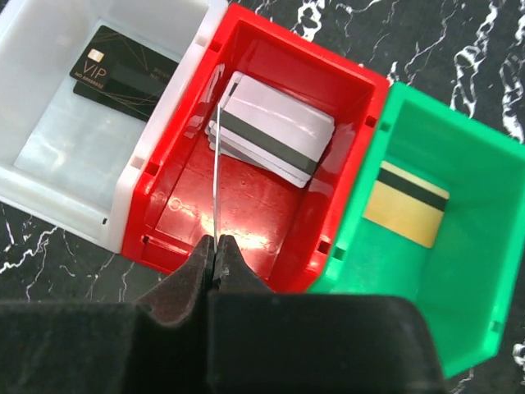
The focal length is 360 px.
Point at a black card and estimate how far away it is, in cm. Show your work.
Pixel: (122, 71)
Edges: (105, 105), (136, 43)
Size in the image = √((136 - 105)² + (105 - 43)²) = 69 px
Real size ≈ 6.0 cm
Depth = focal length · real size / size in the image = 360 · 6.0 / 69 = 31.3 cm
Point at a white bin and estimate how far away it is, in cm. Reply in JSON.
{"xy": [52, 152], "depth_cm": 27.9}
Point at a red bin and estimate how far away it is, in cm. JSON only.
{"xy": [281, 217], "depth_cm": 29.1}
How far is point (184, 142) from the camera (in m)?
0.238
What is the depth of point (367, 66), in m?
0.325
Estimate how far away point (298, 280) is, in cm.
21.8
